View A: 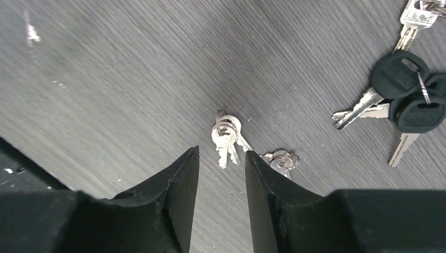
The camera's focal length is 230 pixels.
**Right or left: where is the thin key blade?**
right

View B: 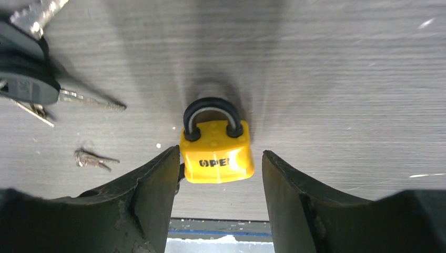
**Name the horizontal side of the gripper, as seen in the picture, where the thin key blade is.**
left

